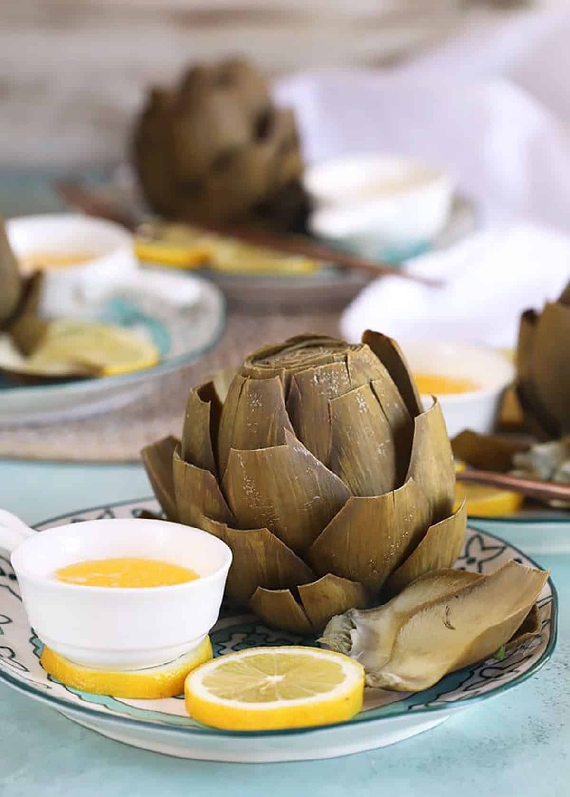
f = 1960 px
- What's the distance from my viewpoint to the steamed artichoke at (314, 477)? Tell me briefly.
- The distance from the camera to the steamed artichoke at (314, 477) is 63.3 centimeters.
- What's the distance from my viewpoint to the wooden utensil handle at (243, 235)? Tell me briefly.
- The distance from the camera to the wooden utensil handle at (243, 235) is 109.7 centimeters.
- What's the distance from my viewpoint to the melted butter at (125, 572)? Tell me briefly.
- The distance from the camera to the melted butter at (125, 572) is 62.8 centimeters.
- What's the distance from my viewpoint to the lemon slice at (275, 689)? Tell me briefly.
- The distance from the camera to the lemon slice at (275, 689) is 58.8 centimeters.
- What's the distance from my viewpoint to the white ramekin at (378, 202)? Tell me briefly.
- The distance from the camera to the white ramekin at (378, 202) is 108.8 centimeters.
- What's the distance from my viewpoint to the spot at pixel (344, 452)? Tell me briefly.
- The distance from the camera to the spot at pixel (344, 452) is 63.5 centimeters.
